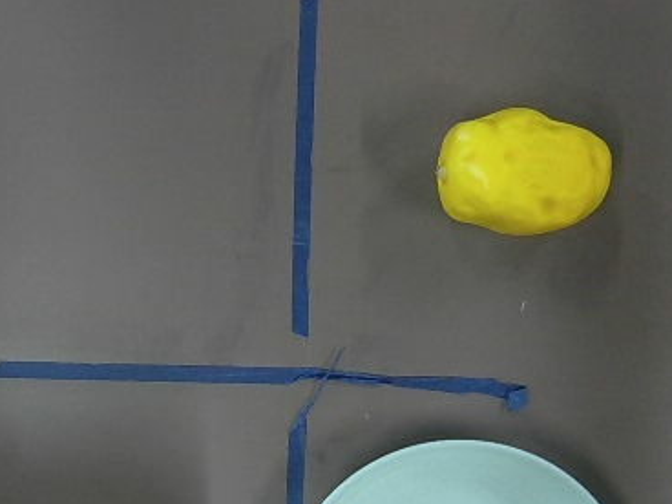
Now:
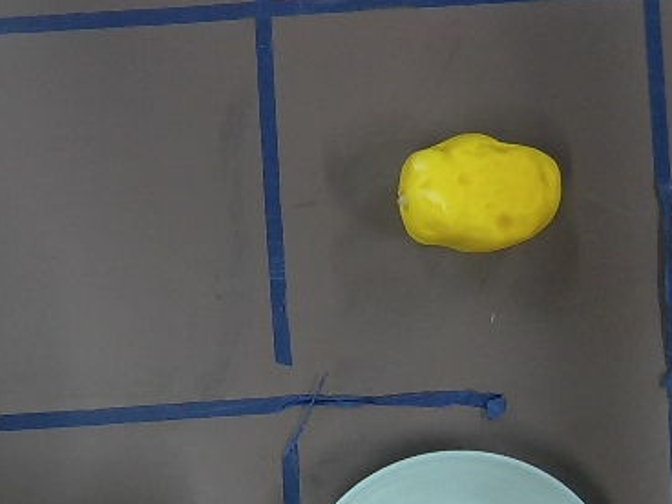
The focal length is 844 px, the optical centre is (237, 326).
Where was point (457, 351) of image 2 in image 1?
[482, 337]
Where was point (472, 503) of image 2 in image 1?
[482, 495]
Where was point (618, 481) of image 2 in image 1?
[636, 486]
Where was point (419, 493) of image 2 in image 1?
[428, 481]
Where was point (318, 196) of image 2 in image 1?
[352, 161]
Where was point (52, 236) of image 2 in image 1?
[68, 178]
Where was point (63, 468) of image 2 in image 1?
[60, 422]
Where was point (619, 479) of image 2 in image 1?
[638, 485]
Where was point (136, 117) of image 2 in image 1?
[167, 60]
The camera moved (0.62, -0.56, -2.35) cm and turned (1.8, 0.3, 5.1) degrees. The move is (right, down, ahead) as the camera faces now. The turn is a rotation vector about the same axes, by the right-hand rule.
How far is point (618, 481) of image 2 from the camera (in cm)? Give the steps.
Same point in image 1: (636, 486)
Lens distortion: small
Corrected for the turn = (636, 486) rotated by (-1.8, -0.3, -5.1) degrees = (647, 477)
Shift in x = 647 - 618 = 29 px
Pixels from centre = 647 - 237 = 410 px
Depth = (focal length * move right - pixels from centre * move ahead) / shift = (844 * 0.62 - 410 * (-2.35)) / 29 = (523.28 - (-963.5)) / 29 = 1486.78 / 29 = 51.3 cm
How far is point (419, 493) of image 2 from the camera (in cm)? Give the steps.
Same point in image 1: (428, 481)
Lens distortion: small
Corrected for the turn = (428, 481) rotated by (-1.8, -0.3, -5.1) degrees = (439, 491)
Shift in x = 439 - 419 = 20 px
Pixels from centre = 439 - 237 = 202 px
Depth = (focal length * move right - pixels from centre * move ahead) / shift = (844 * 0.62 - 202 * (-2.35)) / 20 = (523.28 - (-474.7)) / 20 = 997.98 / 20 = 49.9 cm
